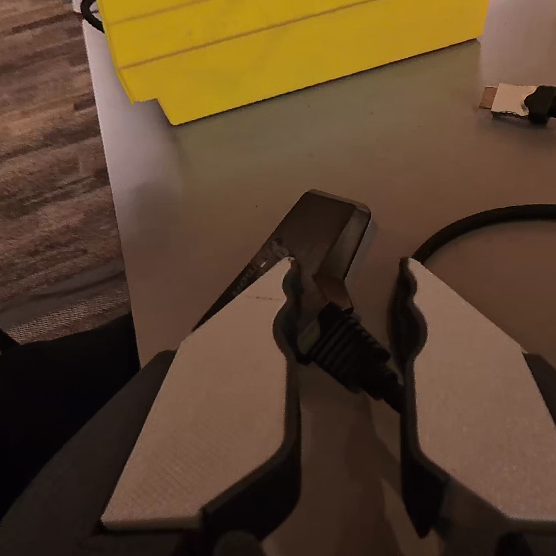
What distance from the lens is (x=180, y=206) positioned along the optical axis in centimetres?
30.4

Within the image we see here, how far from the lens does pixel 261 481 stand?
0.068 metres

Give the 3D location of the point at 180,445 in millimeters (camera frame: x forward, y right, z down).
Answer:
(75, -15, 28)

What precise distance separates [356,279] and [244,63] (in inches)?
7.93

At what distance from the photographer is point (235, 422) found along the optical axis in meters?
0.078

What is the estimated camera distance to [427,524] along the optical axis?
70 millimetres

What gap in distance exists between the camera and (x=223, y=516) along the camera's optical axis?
0.211ft

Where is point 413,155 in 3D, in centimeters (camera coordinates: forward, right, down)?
(28.4, 9.0, -7.8)

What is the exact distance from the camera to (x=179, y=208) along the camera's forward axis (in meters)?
0.303

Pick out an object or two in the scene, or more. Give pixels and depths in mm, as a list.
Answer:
- grey table (424, 151): 283 mm
- dark switch (326, 226): 185 mm
- black plug (340, 339): 161 mm

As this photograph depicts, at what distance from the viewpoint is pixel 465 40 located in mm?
361

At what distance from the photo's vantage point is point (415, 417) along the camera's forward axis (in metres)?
0.074
